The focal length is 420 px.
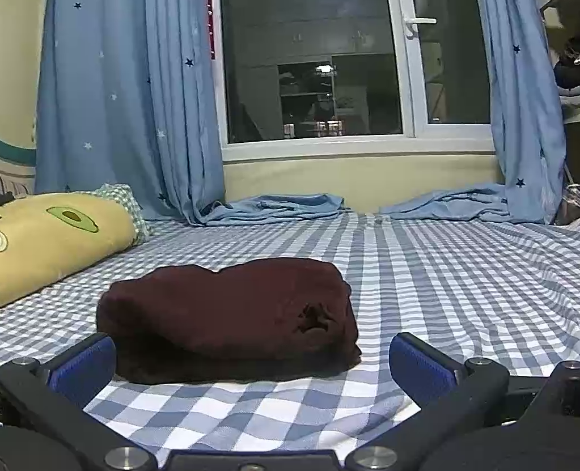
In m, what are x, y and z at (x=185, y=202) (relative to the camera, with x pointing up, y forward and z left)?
(0.128, 1.616, 0.404)

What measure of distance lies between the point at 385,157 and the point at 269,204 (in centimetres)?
51.0

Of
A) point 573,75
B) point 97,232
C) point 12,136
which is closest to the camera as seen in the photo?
point 97,232

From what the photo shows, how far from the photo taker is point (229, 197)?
1777 mm

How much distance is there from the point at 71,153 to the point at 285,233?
1161 millimetres

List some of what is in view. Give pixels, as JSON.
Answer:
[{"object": "window", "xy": [316, 24]}]

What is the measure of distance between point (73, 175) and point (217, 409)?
5.821 feet

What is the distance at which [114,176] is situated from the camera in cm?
178.8

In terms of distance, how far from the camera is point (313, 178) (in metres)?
1.73

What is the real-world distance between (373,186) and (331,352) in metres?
1.36

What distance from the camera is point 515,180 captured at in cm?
133.4

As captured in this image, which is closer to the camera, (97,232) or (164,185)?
(97,232)

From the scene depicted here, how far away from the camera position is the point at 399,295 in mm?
666

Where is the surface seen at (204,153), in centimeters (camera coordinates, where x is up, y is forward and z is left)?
(31.9, 160.3, 32.7)

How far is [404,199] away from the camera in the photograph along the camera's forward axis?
5.527 ft

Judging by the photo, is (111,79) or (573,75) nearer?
(573,75)

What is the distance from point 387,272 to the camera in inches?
31.65

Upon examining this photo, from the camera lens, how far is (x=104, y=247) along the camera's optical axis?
1.04 meters
